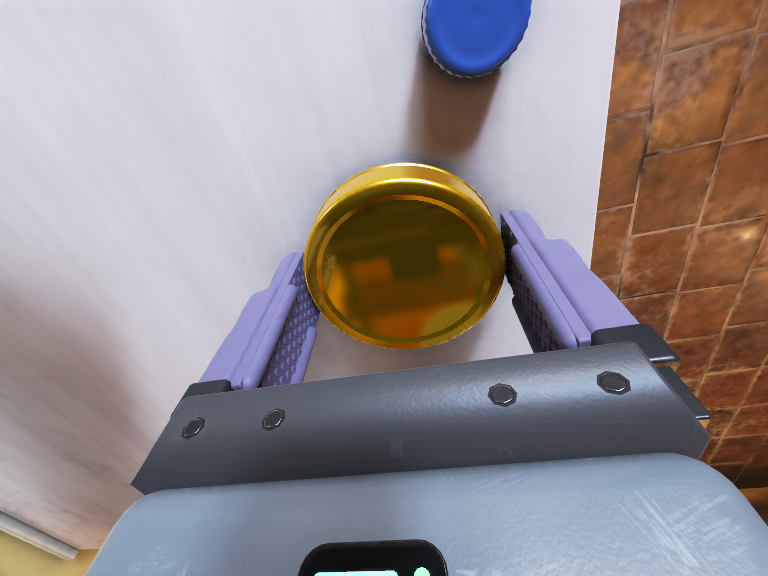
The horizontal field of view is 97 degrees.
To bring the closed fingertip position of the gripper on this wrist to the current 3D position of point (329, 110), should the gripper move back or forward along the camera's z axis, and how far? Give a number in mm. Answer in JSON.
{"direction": "back", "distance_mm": 23}

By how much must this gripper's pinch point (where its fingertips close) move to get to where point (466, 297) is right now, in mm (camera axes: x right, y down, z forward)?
(25, 17, -13)

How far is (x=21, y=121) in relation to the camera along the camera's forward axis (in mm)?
137

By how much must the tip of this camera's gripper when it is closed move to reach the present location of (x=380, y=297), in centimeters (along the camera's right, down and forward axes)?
(-1.0, 1.7, -1.1)

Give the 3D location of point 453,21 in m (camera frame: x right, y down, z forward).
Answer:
(0.020, -0.078, 0.099)

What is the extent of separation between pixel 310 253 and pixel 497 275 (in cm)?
7.3

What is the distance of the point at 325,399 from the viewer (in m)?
0.067

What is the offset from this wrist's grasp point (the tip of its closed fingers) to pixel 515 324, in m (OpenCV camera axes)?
(0.064, 0.033, 0.035)

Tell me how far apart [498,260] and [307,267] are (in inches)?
2.92

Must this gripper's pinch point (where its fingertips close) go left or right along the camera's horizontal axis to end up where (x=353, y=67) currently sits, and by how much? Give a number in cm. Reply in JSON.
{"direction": "left", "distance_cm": 2.0}

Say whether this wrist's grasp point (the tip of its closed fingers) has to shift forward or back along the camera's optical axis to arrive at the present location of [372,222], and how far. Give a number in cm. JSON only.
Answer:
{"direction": "back", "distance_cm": 3.0}

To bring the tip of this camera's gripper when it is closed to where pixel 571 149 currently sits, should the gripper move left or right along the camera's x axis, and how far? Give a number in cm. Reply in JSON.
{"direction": "right", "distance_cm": 6.6}

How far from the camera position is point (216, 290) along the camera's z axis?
183 millimetres

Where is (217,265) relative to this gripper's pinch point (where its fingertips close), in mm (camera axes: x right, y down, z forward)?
(-95, 1, 21)

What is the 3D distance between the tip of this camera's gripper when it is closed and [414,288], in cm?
2.0

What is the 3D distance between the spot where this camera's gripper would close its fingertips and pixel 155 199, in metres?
0.117

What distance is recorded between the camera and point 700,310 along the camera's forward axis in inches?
50.79

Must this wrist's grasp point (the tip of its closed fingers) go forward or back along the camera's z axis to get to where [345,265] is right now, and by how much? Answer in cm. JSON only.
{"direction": "back", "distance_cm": 1.9}

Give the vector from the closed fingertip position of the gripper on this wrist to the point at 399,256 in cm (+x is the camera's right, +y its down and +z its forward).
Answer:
(-0.3, 0.1, -2.3)

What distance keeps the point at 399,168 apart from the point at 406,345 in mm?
78
